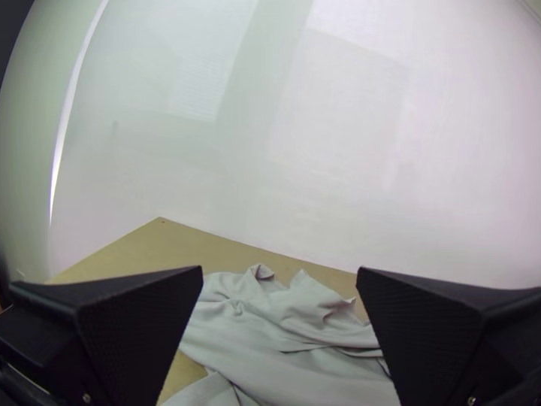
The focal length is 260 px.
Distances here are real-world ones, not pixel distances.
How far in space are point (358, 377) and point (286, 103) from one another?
1.672 ft

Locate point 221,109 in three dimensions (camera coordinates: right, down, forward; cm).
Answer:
(-10.8, -20.3, 53.2)

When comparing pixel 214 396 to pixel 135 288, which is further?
pixel 214 396

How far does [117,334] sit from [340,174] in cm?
54.1

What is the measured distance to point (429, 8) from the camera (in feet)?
1.514

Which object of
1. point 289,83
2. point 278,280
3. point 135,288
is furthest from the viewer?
point 289,83

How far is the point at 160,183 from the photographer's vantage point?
56.2 cm

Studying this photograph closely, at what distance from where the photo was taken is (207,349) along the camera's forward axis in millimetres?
231

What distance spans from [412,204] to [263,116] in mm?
399

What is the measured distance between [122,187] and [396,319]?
0.643 meters

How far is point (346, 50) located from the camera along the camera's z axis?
50.1 cm

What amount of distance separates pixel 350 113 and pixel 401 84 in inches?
6.17

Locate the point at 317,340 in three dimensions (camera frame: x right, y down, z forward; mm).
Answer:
(52, 154, 260)

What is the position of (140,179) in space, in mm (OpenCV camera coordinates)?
(-307, -57, 562)

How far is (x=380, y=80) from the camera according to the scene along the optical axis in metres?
0.510

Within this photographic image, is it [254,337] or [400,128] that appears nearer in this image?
[254,337]

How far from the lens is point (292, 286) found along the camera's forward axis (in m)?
0.279

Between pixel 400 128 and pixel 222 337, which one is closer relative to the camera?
pixel 222 337

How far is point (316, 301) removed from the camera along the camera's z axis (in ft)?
0.819

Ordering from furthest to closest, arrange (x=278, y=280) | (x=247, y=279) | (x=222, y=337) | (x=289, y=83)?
(x=289, y=83) → (x=278, y=280) → (x=247, y=279) → (x=222, y=337)

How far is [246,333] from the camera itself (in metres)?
0.261

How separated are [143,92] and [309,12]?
43.8cm

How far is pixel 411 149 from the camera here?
0.533 meters
